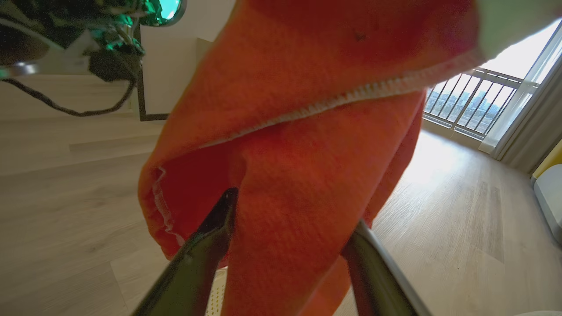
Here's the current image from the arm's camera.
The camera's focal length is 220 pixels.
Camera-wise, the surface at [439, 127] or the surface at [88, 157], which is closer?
The surface at [88, 157].
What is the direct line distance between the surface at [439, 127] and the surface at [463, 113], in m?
0.31m.
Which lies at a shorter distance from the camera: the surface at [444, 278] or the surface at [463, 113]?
The surface at [444, 278].
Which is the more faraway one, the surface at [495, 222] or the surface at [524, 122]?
The surface at [524, 122].
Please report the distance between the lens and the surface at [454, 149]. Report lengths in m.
2.36m.
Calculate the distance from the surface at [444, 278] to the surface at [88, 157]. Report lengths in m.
1.45m.
